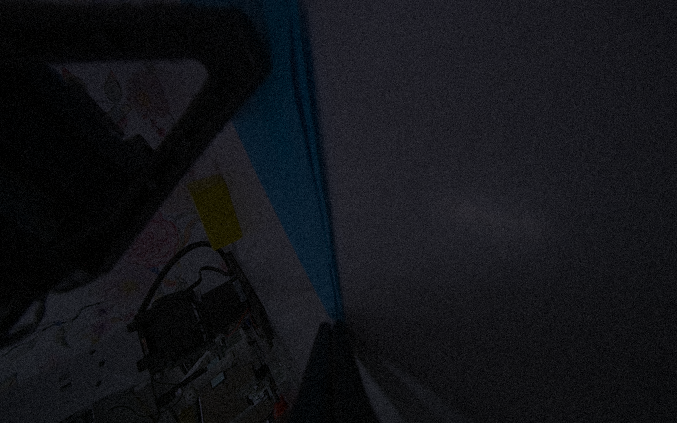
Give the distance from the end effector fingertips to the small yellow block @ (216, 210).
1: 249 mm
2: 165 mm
2

